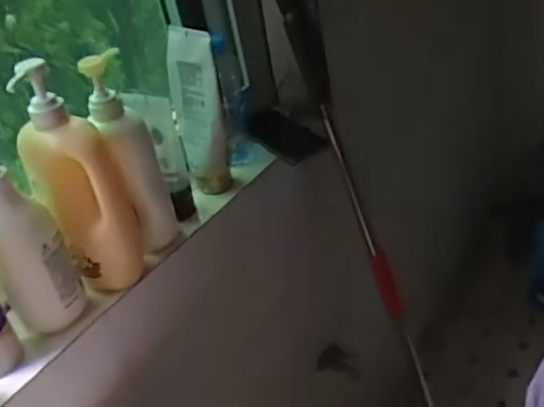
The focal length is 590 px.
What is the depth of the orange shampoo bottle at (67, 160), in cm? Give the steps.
Edges: (16, 63), (128, 287)
Physical size ≈ 26.7 cm
Size in pixels = √((128 − 16)² + (287 − 63)²) = 250 px
Depth = focal length × physical size / size in pixels = 590 × 26.7 / 250 = 63.0 cm
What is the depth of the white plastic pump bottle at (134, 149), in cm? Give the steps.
Edges: (92, 55), (165, 248)
Physical size ≈ 23.9 cm
Size in pixels = √((165 − 92)² + (248 − 55)²) = 206 px
Depth = focal length × physical size / size in pixels = 590 × 23.9 / 206 = 68.5 cm
